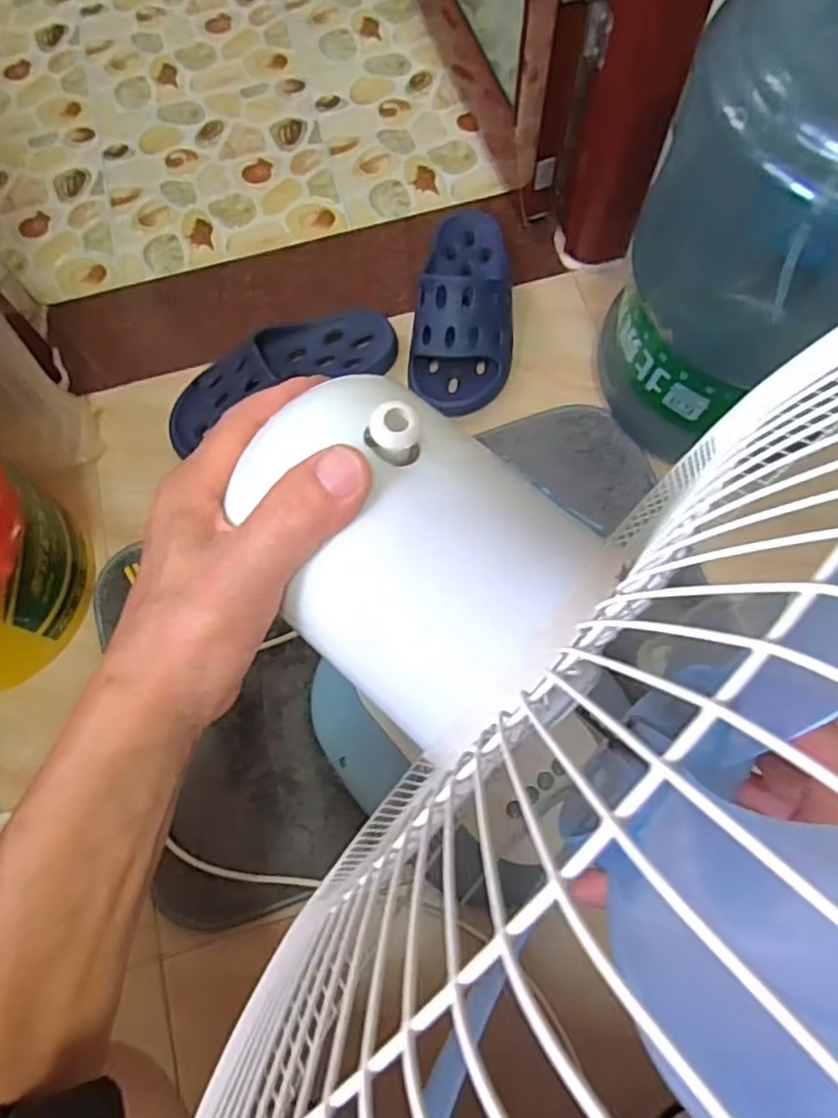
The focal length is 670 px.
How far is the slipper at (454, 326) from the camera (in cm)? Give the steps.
Edge pixels: (476, 208), (453, 417)
Actual size across the line of sight: about 24.3 cm
Apparent size = sqrt((476 - 453)^2 + (417 - 208)^2) = 210 px
Distance = focal length * actual size / apparent size = 670 * 24.3 / 210 = 77.5 cm
